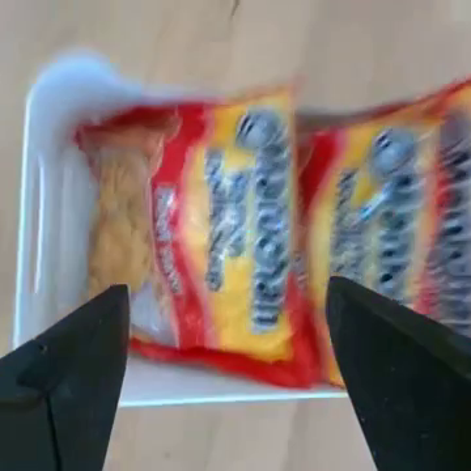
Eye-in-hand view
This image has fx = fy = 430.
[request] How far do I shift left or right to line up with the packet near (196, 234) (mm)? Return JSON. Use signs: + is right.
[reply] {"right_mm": -4}
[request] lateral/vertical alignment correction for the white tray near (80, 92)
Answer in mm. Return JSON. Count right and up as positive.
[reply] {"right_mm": -68, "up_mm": 48}
